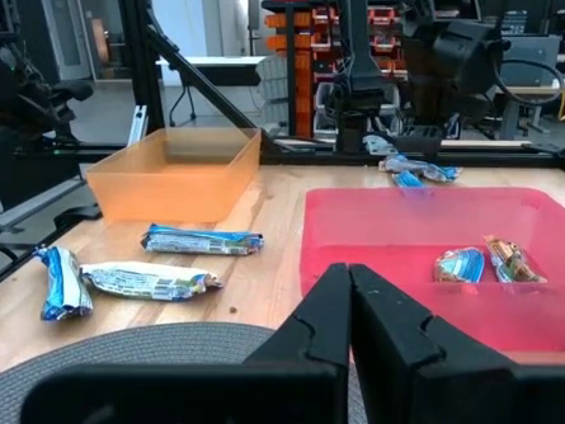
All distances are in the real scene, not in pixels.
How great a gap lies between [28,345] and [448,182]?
576 mm

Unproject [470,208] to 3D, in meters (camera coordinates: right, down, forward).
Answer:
(0.206, -0.004, 0.436)

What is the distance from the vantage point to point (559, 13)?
11.436 feet

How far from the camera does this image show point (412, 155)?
0.704 m

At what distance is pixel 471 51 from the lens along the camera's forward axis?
0.434 meters

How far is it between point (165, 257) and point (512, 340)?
1.131 feet

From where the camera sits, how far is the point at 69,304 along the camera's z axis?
350 mm

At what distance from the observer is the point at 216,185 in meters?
0.515

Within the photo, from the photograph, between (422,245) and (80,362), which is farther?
(422,245)

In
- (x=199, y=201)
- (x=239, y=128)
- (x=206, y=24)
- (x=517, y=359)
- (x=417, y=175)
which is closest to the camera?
(x=517, y=359)

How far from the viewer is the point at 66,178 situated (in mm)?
3402

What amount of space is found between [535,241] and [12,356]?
49.2 cm

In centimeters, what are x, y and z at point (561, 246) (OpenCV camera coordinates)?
(26.5, 3.3, 37.1)

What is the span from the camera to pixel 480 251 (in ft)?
1.319

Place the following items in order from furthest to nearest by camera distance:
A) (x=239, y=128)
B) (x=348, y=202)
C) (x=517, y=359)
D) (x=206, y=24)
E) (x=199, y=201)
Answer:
(x=206, y=24) > (x=239, y=128) > (x=199, y=201) > (x=348, y=202) > (x=517, y=359)

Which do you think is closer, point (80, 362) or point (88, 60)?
point (80, 362)

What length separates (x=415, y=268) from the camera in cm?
41.6

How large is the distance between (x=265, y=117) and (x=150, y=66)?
220.8 cm

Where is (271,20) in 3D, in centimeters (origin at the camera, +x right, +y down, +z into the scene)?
(-6.9, -119.7, 255.7)

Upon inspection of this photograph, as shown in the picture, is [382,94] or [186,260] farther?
[382,94]

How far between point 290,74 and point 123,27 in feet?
6.469

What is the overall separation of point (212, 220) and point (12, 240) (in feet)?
8.304

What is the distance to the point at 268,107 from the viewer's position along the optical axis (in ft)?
9.277
